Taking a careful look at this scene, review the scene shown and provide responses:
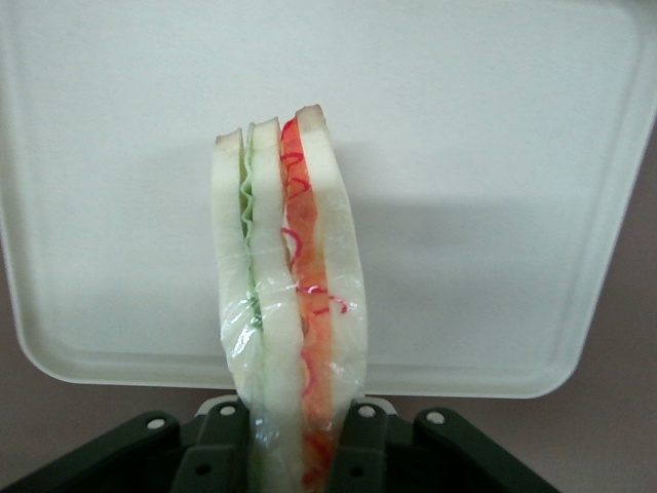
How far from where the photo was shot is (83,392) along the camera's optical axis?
10.98 inches

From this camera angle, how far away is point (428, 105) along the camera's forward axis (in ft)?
0.762

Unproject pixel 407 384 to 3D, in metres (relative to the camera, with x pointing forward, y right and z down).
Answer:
(0.290, 0.055, 0.097)

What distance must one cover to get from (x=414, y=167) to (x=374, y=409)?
0.535 ft

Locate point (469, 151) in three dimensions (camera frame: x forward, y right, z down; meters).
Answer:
(0.242, 0.084, -0.061)

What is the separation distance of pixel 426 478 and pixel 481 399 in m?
0.220

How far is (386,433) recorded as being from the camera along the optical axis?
0.357 ft

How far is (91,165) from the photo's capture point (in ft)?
0.759

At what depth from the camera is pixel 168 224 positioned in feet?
0.803

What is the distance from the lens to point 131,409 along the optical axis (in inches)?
11.24

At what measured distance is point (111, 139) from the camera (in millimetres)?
228

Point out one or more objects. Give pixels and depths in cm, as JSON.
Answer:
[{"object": "triangular white-bread sandwich wedge", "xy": [293, 308], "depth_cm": 12.7}]

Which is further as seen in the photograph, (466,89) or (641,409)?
(641,409)

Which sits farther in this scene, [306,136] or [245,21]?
[245,21]

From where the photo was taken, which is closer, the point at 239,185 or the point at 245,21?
the point at 239,185

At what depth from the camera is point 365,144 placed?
23.7cm

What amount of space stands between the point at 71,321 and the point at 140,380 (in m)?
0.059

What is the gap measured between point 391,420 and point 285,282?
0.053m
